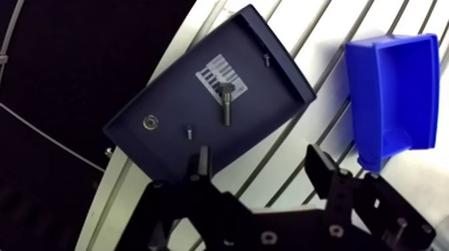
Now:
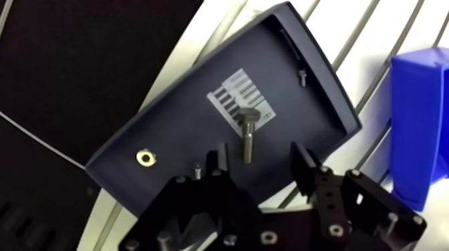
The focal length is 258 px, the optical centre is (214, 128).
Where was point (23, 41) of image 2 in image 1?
[33, 42]
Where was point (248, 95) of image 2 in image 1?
[226, 74]
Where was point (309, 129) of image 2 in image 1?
[275, 100]
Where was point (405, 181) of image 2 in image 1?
[366, 147]
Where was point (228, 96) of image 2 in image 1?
[211, 74]
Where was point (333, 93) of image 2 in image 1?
[289, 70]
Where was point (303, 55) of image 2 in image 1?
[263, 42]
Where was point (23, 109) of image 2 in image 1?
[32, 107]
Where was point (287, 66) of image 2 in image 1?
[255, 51]
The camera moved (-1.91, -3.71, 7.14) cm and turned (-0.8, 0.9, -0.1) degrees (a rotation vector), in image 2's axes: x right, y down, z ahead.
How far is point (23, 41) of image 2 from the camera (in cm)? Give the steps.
Same point in image 1: (33, 42)
Lens distortion: too large to triangulate
Estimated depth ≈ 104.3 cm
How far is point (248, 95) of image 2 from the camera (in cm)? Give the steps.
Same point in image 1: (226, 74)
Lens distortion: small
With the camera's turn undone = (226, 74) rotated by (0.8, -0.9, 0.1) degrees = (222, 70)
Parallax in x = 222 - 248 = -26 px
Pixels from centre = 222 - 214 = 8 px
Depth = (focal length × move right - pixels from centre × move ahead) / parallax = (258 × (-1.91) - 8 × 7.14) / (-26) = (-492.78 - 57.12) / (-26) = -549.9 / (-26) = 21.1 cm
